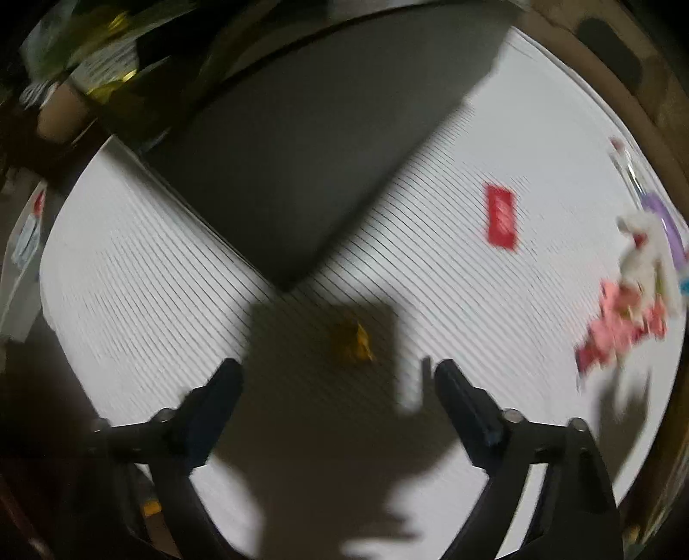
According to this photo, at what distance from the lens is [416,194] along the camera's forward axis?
0.501 ft

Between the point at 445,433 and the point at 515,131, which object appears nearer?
the point at 445,433

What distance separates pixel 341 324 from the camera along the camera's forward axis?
0.138m

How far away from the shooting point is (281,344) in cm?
13.5

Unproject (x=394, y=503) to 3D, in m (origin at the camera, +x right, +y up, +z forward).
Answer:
(0.033, -0.130, 0.116)

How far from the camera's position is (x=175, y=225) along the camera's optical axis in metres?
0.149

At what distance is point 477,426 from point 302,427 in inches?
3.64

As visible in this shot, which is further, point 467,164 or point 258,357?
point 467,164

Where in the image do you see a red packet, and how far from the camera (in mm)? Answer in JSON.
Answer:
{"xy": [501, 222], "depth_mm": 150}

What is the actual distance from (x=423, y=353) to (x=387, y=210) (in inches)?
3.30

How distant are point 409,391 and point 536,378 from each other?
0.092 metres

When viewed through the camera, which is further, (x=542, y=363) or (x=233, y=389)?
(x=542, y=363)

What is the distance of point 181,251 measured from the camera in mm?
146

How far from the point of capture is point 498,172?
15.9 cm

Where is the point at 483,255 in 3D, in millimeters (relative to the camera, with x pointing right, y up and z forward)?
(89, 18, 145)

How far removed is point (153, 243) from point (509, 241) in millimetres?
239

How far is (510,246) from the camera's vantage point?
147 mm

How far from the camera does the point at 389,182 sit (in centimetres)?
15.5
